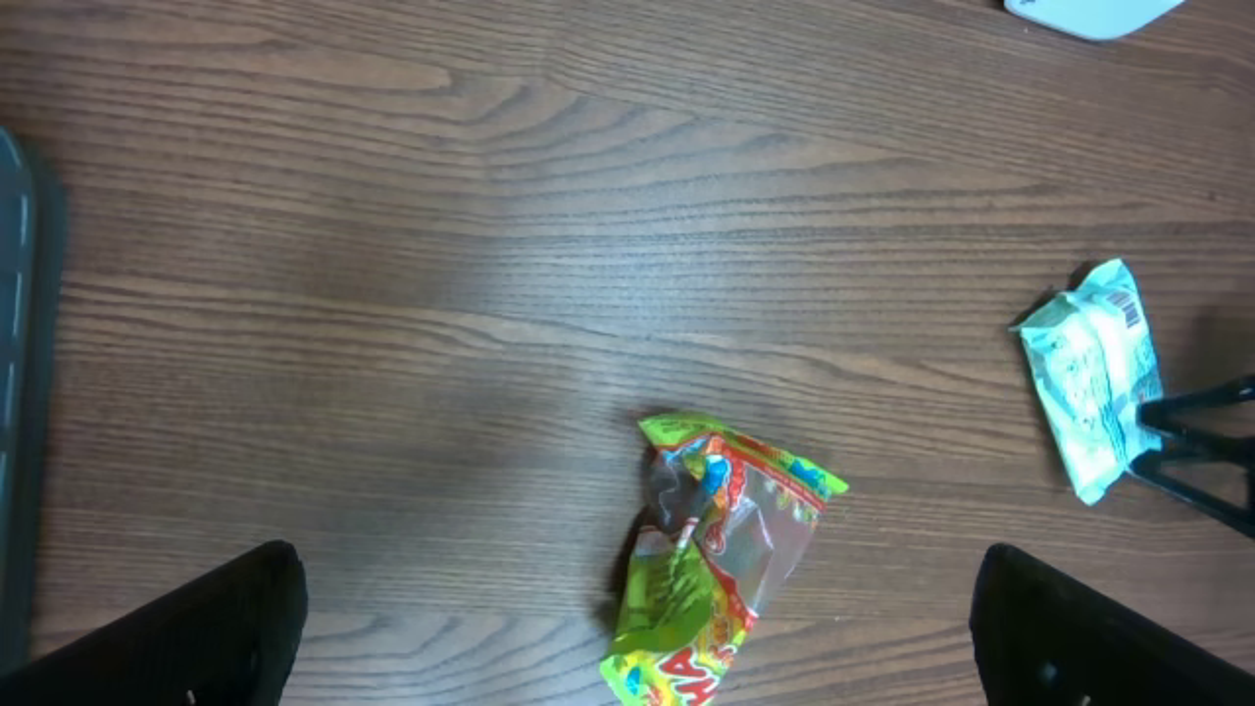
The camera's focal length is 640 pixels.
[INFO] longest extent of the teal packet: 4.6 inches
